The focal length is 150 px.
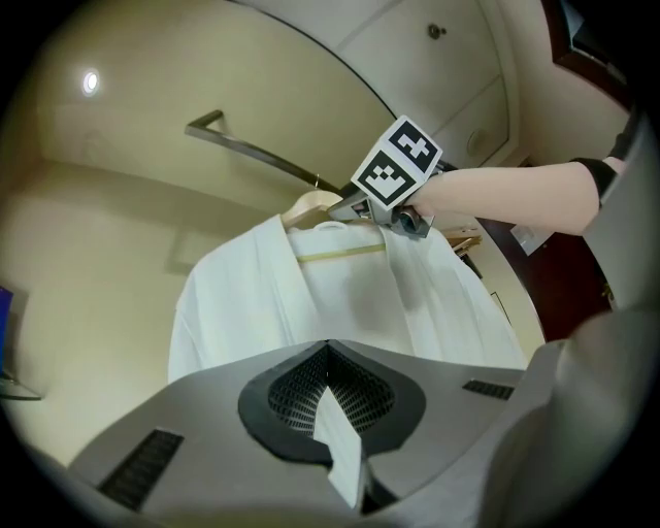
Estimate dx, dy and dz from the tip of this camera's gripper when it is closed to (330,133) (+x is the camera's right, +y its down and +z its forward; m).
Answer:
(-0.004, -0.463, 0.301)

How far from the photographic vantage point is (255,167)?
1.441ft

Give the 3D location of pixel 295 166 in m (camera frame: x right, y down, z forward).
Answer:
(-0.075, -0.214, 0.311)

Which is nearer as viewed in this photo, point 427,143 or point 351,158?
point 427,143

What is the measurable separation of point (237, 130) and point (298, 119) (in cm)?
17.9

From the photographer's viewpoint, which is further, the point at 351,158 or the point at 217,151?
the point at 351,158

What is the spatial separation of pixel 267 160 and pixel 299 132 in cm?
22.3

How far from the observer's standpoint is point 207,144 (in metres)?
0.324

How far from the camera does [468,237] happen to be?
13.96 inches

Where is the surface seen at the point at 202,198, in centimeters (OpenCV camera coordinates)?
(-43.5, -22.0, 42.6)

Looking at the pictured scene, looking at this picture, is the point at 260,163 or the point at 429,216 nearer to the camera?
the point at 429,216

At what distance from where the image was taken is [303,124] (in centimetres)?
36.9

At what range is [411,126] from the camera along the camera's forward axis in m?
0.115

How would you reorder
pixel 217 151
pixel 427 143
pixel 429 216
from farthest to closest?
pixel 217 151, pixel 429 216, pixel 427 143

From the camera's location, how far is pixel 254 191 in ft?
1.665

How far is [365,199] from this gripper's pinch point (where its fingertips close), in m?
0.174

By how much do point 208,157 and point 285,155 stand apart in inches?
9.61

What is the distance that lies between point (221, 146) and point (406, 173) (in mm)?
523

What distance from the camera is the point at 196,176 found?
38.3 cm

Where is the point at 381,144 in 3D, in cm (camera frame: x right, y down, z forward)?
(4.9, -11.1, 12.2)

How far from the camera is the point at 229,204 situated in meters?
0.492

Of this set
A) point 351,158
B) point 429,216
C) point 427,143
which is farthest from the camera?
point 351,158

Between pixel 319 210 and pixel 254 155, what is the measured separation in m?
0.174

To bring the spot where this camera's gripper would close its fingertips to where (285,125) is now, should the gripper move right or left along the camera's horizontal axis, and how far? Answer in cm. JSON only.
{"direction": "left", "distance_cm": 13.7}

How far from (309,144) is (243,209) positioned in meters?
0.329

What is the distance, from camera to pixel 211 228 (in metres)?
0.402
